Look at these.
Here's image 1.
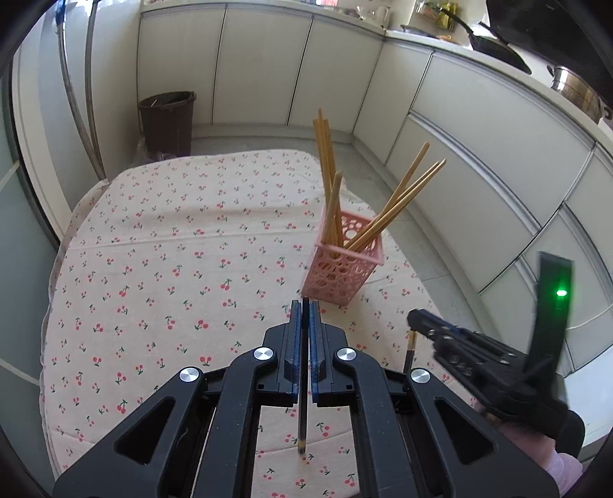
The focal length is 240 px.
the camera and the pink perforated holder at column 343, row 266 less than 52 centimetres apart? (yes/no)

Yes

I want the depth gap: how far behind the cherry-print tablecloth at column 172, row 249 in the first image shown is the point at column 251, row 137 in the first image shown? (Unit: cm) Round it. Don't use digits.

Eighty-four centimetres

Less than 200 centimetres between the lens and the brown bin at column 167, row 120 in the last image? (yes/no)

Yes

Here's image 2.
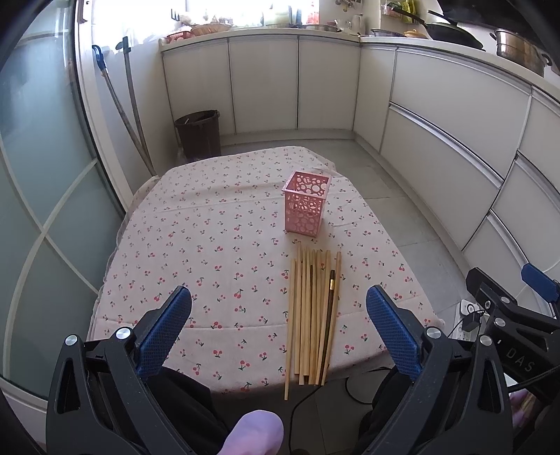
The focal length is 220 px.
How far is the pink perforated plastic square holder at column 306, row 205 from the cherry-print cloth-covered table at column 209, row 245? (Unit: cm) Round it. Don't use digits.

Twenty centimetres

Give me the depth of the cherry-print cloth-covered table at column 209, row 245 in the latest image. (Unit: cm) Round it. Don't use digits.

Forty-two centimetres

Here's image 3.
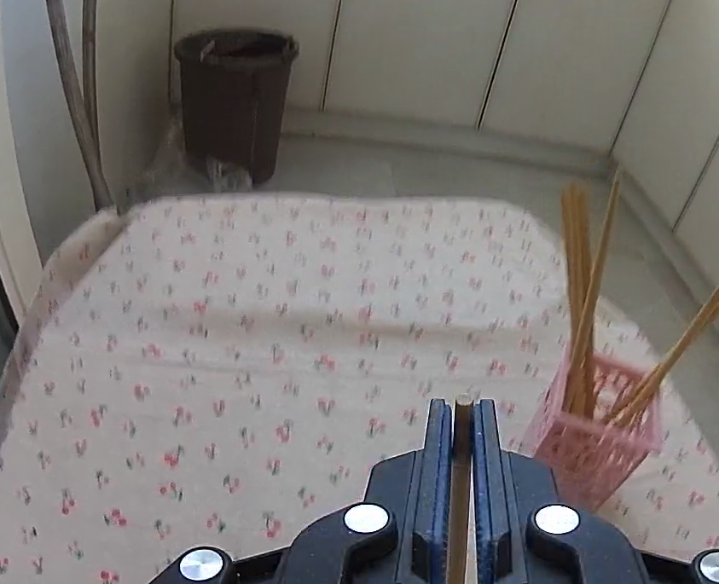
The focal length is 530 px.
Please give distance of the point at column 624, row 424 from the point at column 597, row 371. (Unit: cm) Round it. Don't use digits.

Four centimetres

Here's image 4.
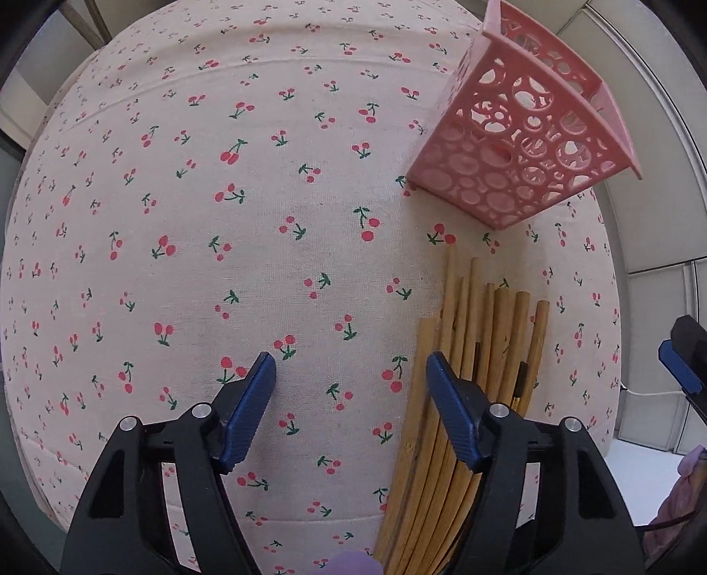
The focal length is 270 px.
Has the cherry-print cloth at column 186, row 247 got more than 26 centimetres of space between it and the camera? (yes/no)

No

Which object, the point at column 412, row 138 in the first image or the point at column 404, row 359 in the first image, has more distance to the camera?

The point at column 412, row 138 in the first image

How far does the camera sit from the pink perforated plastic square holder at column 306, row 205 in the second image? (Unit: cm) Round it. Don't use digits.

Thirty-eight centimetres

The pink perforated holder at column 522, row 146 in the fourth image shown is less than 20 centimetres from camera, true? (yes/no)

Yes

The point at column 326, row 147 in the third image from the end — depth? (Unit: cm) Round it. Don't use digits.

One hundred thirty-three centimetres

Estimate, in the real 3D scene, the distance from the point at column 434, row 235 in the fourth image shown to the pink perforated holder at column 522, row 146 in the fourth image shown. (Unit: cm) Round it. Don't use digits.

Seven centimetres

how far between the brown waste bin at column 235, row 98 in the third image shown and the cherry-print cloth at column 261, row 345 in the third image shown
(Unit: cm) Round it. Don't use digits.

Sixty-five centimetres

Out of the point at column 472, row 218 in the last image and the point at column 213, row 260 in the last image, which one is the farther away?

The point at column 472, row 218 in the last image

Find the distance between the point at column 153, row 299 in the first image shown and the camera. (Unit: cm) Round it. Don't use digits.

Twenty-six centimetres

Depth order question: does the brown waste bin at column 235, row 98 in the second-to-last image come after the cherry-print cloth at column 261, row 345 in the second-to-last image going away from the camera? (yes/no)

Yes

